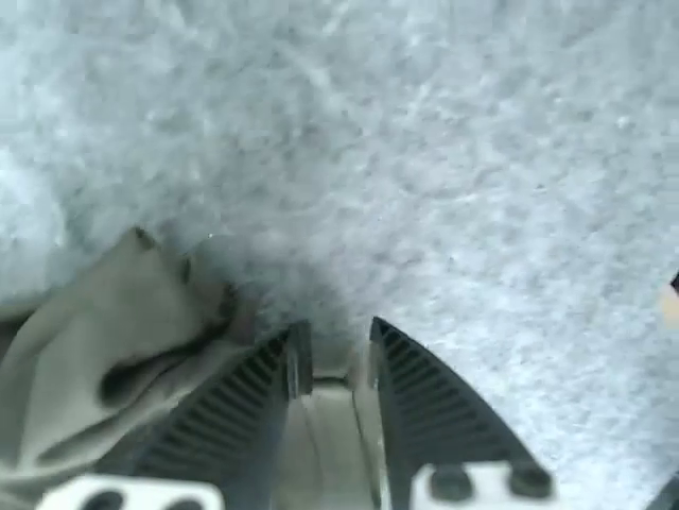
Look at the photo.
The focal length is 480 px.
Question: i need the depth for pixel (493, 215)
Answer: I'd say 0.156 m.

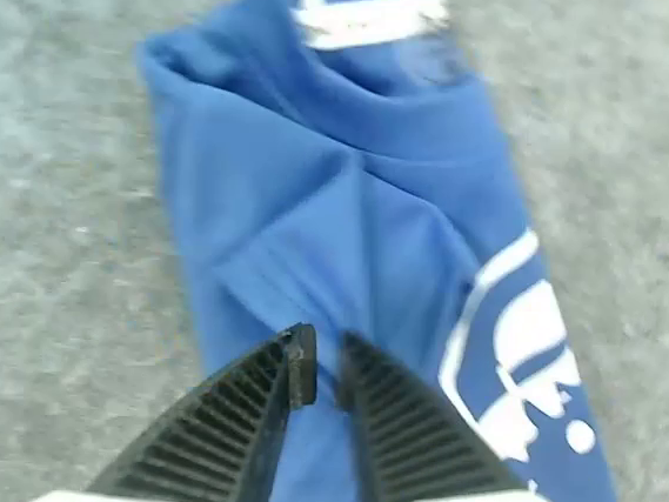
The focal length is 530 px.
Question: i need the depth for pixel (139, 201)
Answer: I'd say 0.169 m.

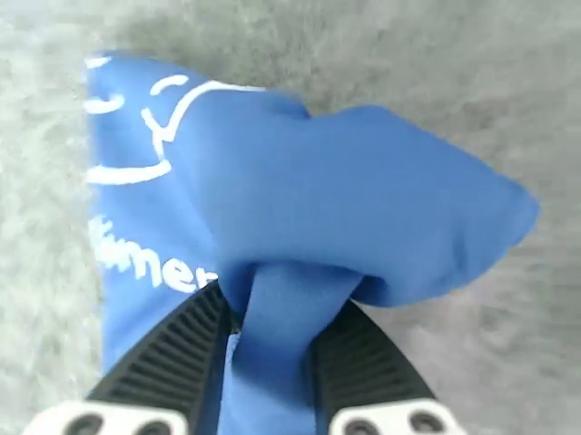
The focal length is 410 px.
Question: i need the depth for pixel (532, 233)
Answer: I'd say 0.169 m.

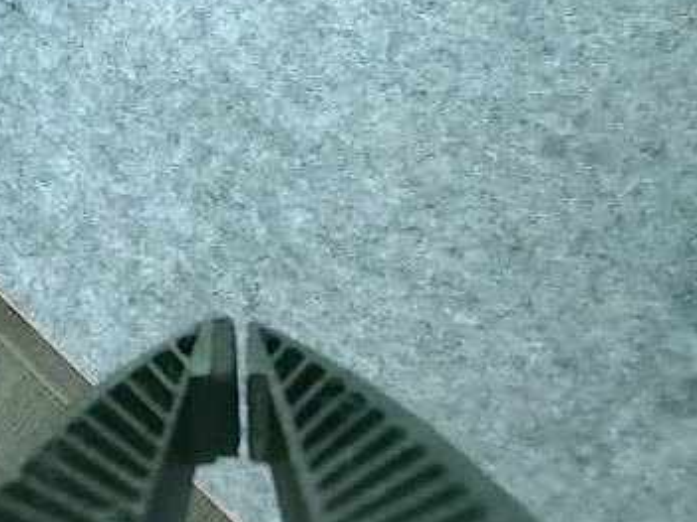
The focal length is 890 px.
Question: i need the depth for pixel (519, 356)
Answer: I'd say 0.261 m.

